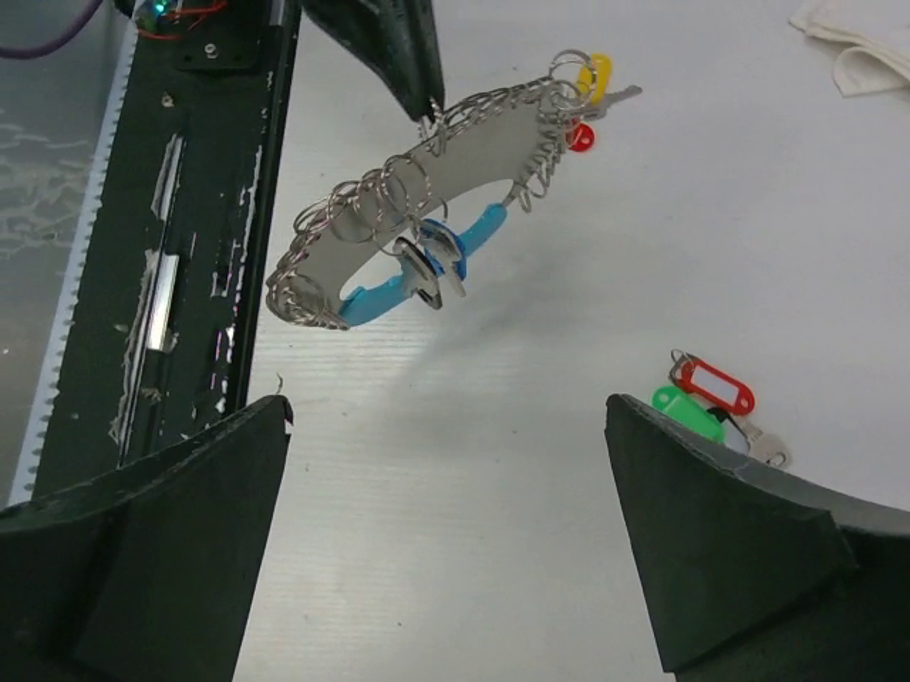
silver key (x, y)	(x=431, y=274)
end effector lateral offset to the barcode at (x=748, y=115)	No barcode in view.
